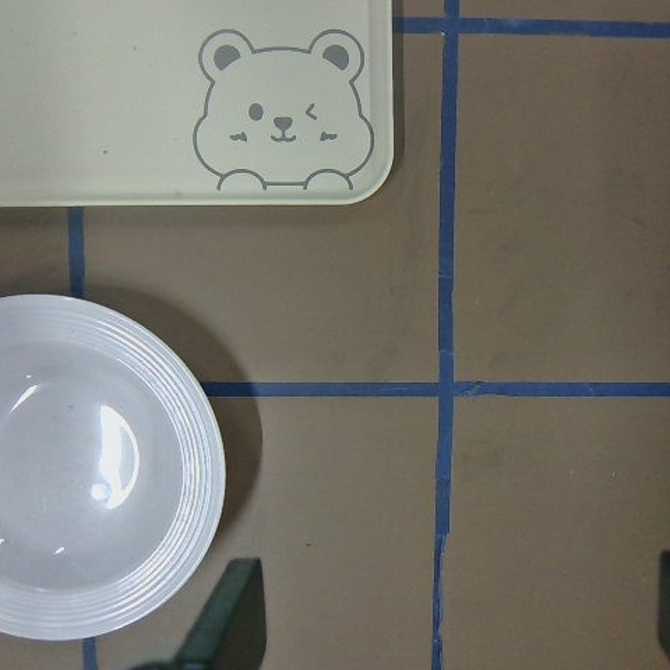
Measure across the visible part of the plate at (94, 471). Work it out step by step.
Physical span: about 21.6 cm
Edges: (92, 304), (92, 635)
Apparent span = 635 - 304 = 331 px
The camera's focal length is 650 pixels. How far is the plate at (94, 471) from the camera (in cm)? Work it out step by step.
Distance from the camera = focal length * physical span / apparent span = 650 * 21.6 / 331 = 42.4 cm
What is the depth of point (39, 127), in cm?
41.3
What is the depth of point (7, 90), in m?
0.410
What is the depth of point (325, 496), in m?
0.446
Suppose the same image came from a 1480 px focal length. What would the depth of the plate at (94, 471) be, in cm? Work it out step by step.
Distance from the camera = focal length * physical span / apparent span = 1480 * 21.6 / 331 = 96.6 cm
